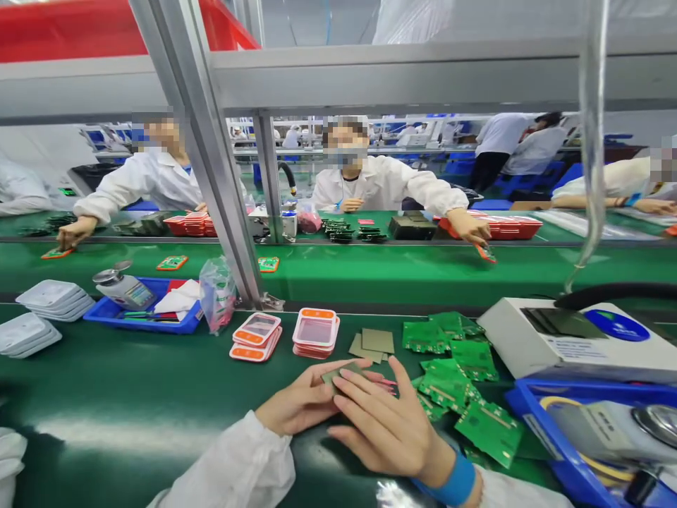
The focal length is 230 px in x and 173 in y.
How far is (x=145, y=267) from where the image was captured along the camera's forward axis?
2.800 feet

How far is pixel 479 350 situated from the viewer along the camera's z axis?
42.1cm

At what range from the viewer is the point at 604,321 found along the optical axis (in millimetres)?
402

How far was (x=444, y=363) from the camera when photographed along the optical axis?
398 mm

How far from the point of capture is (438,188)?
2.783 ft

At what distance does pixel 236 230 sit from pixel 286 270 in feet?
2.086

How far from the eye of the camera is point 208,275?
1.078 ft

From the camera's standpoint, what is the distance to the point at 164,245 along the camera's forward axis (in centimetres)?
80.1

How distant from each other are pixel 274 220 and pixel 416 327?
1.696 feet

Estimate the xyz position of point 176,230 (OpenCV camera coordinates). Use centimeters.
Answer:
(-61.1, -11.8, 76.3)

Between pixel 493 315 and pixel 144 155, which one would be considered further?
pixel 144 155

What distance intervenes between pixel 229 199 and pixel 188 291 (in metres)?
0.288

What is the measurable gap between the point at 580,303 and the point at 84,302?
0.918 meters

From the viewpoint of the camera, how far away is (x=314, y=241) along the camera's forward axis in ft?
2.569

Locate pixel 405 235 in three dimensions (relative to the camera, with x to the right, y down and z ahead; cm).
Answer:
(22.4, -8.5, 82.8)

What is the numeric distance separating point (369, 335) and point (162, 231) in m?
0.873

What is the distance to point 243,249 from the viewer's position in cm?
33.4

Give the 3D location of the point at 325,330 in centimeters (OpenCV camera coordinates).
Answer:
(-2.3, 15.9, 35.5)

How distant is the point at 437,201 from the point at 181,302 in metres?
0.814
